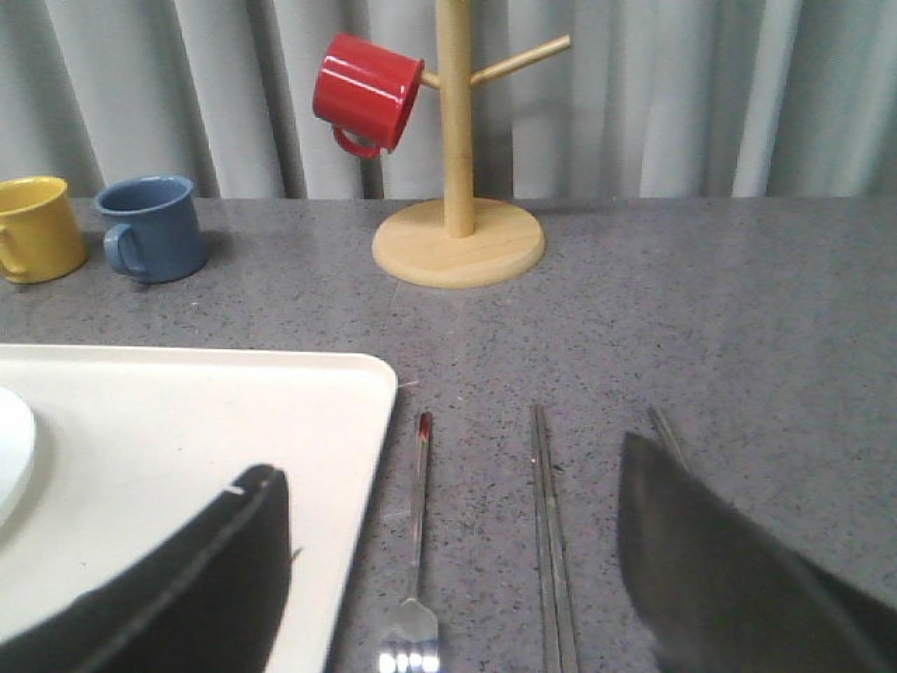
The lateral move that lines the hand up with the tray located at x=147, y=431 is eighteen centimetres left.
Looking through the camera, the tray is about forty-two centimetres away.
